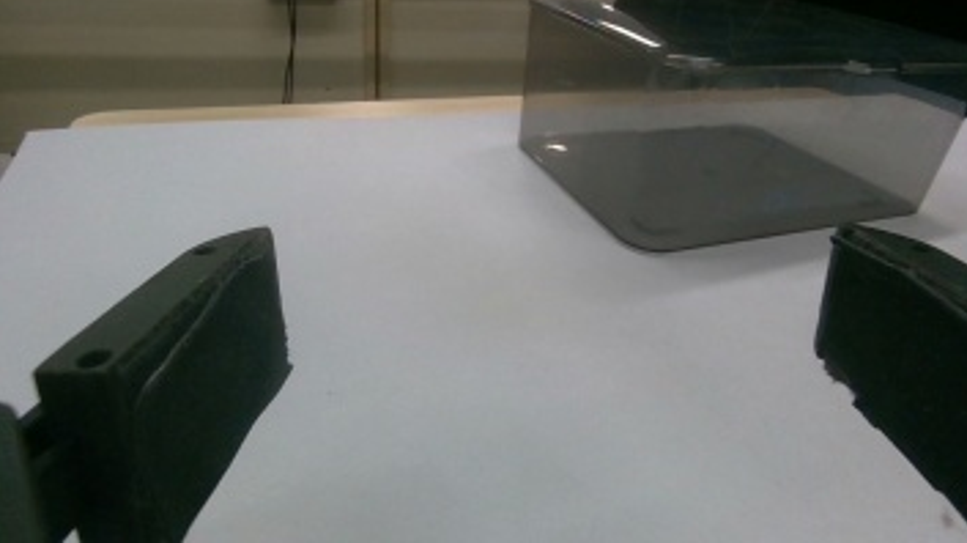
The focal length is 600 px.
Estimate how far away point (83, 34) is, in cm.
124.6
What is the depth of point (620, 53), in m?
0.290
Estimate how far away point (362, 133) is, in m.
0.413
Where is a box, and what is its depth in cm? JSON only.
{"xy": [743, 124], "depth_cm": 28.1}
